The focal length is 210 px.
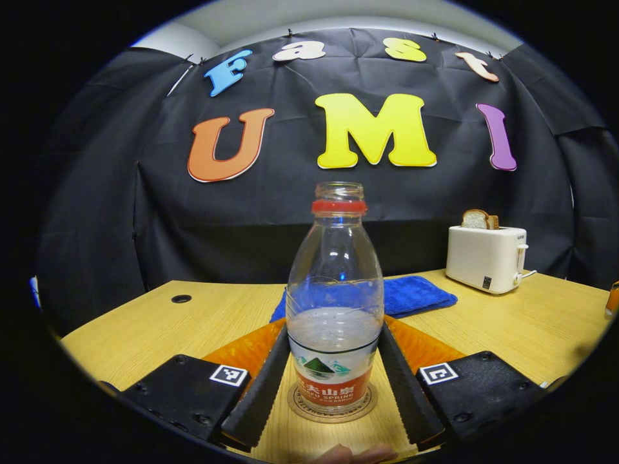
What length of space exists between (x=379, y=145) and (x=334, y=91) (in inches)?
10.74

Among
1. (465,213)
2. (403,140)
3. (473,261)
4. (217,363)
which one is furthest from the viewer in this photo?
(403,140)

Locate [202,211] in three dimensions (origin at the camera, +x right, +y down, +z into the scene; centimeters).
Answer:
(-33.7, -7.2, 57.9)

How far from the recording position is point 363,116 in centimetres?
51.1

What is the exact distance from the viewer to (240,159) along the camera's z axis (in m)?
0.572

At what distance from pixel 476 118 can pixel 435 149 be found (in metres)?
0.259

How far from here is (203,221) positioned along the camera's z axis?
0.582 meters

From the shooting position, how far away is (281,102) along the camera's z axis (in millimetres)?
566

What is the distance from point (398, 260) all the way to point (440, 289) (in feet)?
0.652

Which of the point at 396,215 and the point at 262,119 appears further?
the point at 262,119

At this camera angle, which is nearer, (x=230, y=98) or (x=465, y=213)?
(x=465, y=213)

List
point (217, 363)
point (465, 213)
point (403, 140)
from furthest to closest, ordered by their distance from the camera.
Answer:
point (403, 140), point (465, 213), point (217, 363)

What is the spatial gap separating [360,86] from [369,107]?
0.117 m

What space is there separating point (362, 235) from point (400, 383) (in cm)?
9.3

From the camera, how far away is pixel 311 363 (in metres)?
0.101

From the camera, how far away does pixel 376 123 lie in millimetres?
507

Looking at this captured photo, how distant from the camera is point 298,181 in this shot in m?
0.553

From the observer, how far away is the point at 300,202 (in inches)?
21.72

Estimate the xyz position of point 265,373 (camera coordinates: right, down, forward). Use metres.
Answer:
(-0.024, 0.076, 0.075)

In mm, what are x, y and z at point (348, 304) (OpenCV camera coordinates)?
(20, 43, 100)

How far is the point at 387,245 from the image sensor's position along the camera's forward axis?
1.765 feet

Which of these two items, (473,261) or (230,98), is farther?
(230,98)

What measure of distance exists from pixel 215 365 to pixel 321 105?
2.285ft
